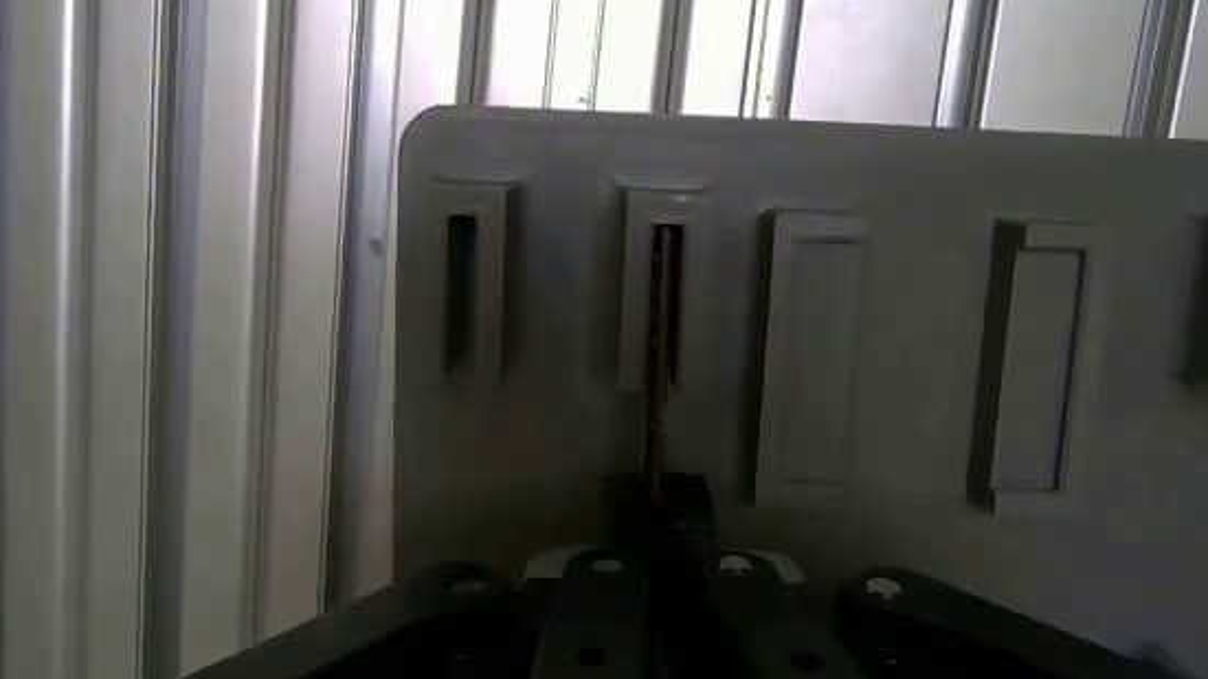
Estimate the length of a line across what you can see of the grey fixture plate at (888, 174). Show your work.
Real size ≈ 9.1 cm
Opposite edges: (830, 576), (849, 126)
Size in the image = √((849 - 830)² + (576 - 126)²) = 450 px
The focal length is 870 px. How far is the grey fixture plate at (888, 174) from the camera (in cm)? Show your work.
Distance from the camera = focal length · real size / size in the image = 870 · 9.1 / 450 = 17.6 cm
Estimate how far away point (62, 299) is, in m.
0.180
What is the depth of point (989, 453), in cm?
17.2
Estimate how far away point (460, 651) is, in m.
0.106
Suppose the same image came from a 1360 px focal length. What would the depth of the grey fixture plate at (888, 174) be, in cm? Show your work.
Distance from the camera = focal length · real size / size in the image = 1360 · 9.1 / 450 = 27.5 cm
